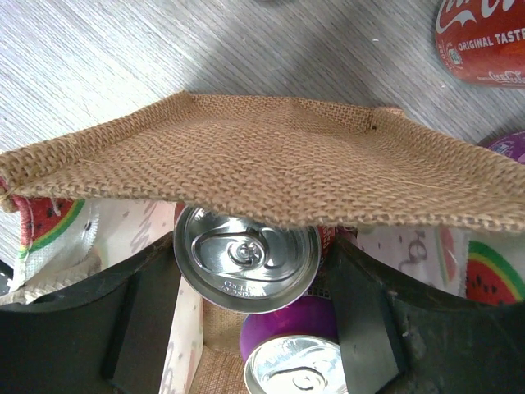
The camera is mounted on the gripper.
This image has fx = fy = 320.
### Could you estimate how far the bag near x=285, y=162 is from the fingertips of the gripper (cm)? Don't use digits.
Six centimetres.

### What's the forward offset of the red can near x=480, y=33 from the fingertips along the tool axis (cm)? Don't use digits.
Five centimetres.

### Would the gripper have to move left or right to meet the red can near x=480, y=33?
Right.

